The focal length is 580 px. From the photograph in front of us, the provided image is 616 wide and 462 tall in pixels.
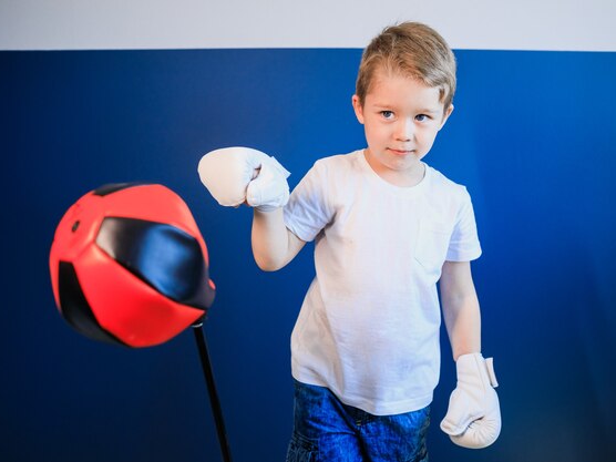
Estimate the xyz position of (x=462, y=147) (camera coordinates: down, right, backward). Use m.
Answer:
(-0.20, 0.37, -1.41)

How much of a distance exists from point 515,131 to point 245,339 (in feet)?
2.74

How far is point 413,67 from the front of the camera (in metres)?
0.89

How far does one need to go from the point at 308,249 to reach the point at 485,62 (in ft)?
2.02

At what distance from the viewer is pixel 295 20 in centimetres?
134

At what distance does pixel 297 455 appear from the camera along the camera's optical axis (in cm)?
101

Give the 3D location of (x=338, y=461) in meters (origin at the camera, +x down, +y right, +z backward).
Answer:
(0.39, 0.05, -0.98)

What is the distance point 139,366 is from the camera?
1.43 meters

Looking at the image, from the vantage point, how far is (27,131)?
4.37ft

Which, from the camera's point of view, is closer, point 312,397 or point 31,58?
point 312,397

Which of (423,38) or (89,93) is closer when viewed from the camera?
(423,38)

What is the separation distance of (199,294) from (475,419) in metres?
0.58

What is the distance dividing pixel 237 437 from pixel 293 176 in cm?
67

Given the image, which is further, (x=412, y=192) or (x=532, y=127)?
(x=532, y=127)

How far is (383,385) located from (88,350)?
797mm

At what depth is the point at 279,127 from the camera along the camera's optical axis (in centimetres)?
137

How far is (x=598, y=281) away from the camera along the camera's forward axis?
1.50 m

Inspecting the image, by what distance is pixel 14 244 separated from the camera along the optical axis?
136cm

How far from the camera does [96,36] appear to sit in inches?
51.6

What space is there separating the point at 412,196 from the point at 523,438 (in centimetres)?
91

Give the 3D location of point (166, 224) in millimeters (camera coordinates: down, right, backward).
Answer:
(-7, -158, -649)
